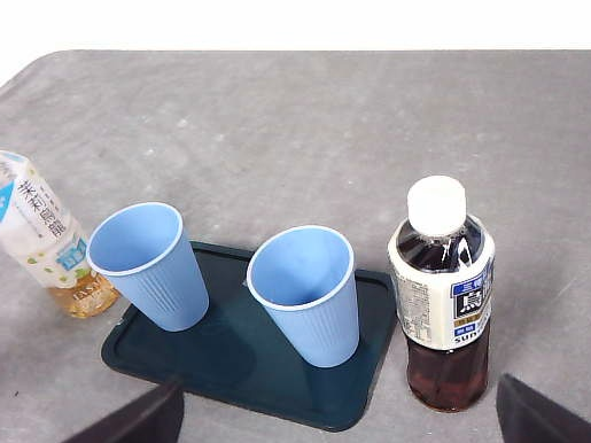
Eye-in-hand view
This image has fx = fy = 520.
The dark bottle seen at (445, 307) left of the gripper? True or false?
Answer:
False.
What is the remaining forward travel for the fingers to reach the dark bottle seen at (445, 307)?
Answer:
Approximately 16.9 cm.
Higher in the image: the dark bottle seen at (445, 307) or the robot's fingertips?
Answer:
The dark bottle seen at (445, 307).
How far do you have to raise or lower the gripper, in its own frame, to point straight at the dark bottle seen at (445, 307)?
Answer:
Down by 5.8 cm.
